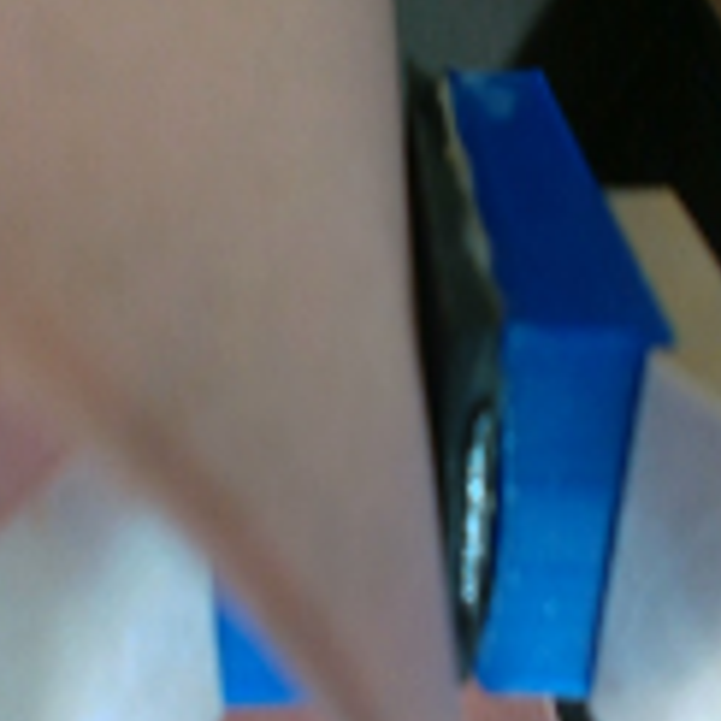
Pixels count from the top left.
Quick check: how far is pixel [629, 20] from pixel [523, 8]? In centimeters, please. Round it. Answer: ~4 cm
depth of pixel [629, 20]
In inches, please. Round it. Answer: ~12 in
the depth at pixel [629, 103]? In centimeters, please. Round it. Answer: ~30 cm
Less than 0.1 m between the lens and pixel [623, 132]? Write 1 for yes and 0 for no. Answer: 0
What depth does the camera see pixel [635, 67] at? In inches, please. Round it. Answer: ~12 in
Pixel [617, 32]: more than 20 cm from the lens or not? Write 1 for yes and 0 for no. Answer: 1
